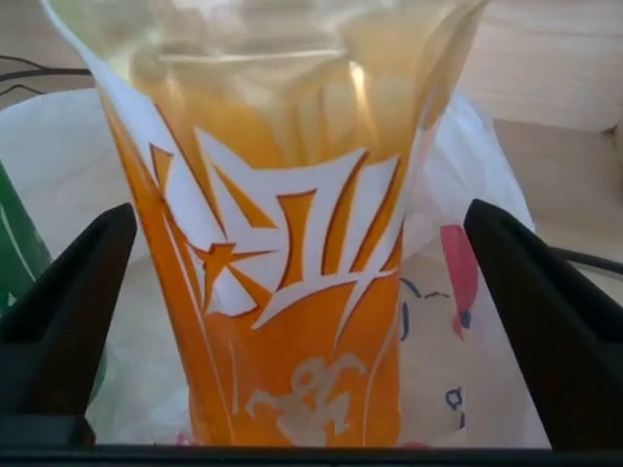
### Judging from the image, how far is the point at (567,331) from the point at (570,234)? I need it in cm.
21.0 cm.

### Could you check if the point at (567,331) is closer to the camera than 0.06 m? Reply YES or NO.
NO.

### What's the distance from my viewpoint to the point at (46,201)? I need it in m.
0.204 m.

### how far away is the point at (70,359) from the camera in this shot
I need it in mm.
78 mm.

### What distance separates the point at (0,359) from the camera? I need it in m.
0.066 m.

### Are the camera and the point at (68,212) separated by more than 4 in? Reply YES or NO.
YES.

